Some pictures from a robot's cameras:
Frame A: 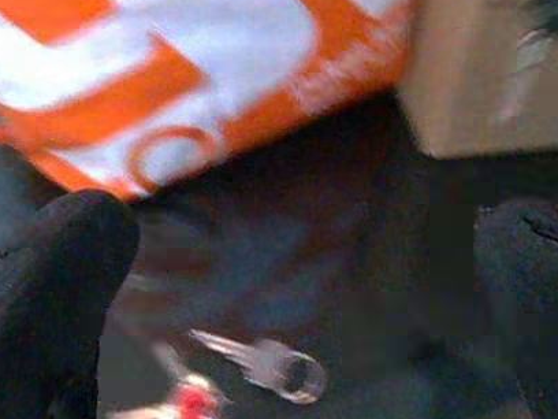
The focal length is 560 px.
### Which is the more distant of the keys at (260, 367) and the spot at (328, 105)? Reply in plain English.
The spot at (328, 105) is further away.

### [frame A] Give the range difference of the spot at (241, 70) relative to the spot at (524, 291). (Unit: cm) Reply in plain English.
That's about 23.0 cm.

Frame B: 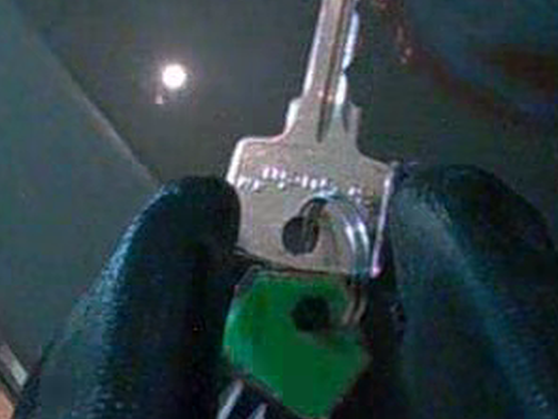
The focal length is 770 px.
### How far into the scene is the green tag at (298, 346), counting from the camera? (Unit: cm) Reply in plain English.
Around 10.5 cm.

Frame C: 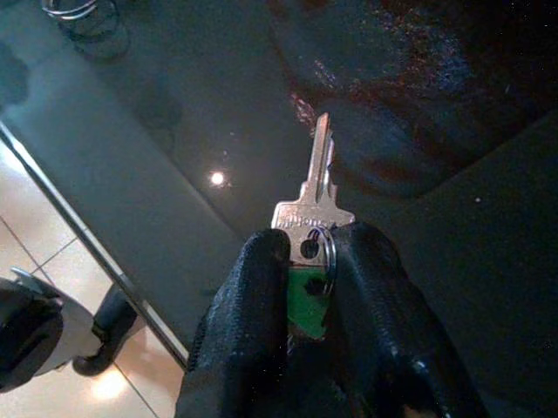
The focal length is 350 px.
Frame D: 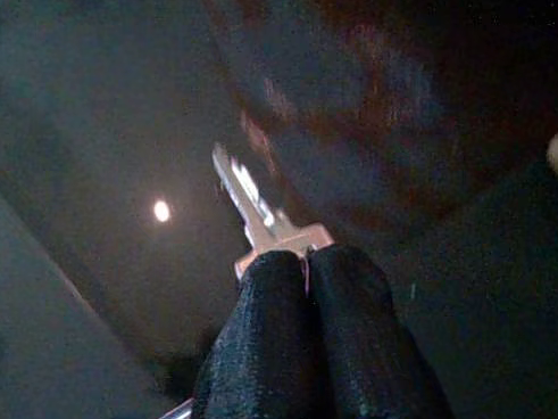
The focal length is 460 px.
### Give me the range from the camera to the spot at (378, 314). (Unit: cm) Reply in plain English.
About 7.0 cm.

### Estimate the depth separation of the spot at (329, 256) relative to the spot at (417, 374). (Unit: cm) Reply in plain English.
My estimate is 2.5 cm.

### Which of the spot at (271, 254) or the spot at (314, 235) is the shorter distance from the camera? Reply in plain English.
The spot at (271, 254), I think.

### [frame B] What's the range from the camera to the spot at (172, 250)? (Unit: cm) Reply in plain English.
Roughly 7.8 cm from the viewpoint.

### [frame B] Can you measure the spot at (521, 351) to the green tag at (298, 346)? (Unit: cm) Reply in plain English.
approx 4.3 cm

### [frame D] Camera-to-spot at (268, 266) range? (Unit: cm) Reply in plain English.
About 8.3 cm.

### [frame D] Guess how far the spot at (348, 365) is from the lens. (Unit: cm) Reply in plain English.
I'd estimate 6.2 cm.

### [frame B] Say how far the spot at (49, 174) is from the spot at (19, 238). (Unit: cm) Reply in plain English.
That's roughly 1.2 cm.

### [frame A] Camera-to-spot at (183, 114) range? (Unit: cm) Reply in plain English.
That's 32.2 cm.

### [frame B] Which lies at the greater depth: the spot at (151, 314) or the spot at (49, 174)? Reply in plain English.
The spot at (49, 174) lies farther out.

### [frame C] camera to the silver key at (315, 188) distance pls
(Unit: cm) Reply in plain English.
Its depth is about 10.9 cm.

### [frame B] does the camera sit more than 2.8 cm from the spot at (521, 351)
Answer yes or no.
Yes

